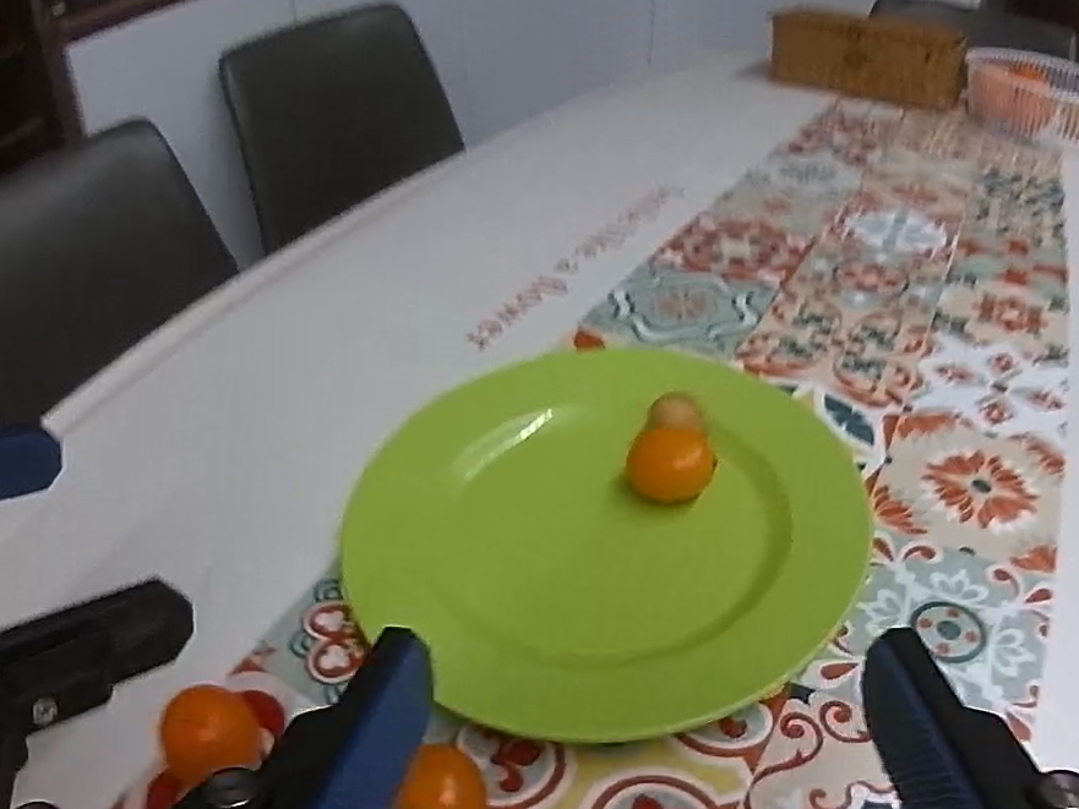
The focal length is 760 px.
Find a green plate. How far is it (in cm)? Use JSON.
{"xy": [572, 607], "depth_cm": 28.2}
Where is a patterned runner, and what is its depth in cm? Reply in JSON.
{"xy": [884, 271], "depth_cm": 49.7}
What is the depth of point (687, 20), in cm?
179.4
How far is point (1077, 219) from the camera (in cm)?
58.9
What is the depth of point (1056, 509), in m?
0.318
